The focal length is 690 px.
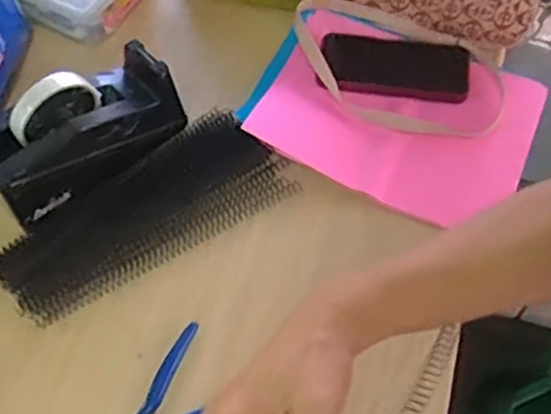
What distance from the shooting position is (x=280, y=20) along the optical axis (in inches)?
31.67

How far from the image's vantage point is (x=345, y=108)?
29.84 inches

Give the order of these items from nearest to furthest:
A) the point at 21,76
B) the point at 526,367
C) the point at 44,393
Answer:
1. the point at 44,393
2. the point at 21,76
3. the point at 526,367

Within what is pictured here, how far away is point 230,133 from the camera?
0.73 metres

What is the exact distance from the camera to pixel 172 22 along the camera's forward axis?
84.8 cm

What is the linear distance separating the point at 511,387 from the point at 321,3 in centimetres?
94.2

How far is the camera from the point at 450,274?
38.5cm

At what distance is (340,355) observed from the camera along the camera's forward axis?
362 millimetres

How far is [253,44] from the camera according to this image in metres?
0.81

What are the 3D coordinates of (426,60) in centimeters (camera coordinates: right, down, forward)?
(17.3, -16.8, 78.5)

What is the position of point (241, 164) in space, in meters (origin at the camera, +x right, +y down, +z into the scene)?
(-0.036, -0.046, 0.729)

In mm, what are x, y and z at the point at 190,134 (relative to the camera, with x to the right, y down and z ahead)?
(-90, -77, 730)

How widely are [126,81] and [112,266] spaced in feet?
0.64

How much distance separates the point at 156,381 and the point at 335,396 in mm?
307

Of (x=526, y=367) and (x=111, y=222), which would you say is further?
(x=526, y=367)

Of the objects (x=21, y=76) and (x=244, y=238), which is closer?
(x=244, y=238)

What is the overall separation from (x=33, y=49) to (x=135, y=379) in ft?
1.46

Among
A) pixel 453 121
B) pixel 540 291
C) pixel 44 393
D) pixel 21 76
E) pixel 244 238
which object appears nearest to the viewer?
pixel 540 291

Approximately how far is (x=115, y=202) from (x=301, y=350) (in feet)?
1.37

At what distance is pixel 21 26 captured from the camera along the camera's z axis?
798mm

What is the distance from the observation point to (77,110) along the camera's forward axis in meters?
0.67

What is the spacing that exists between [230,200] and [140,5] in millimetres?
316

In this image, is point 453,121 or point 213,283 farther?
point 453,121
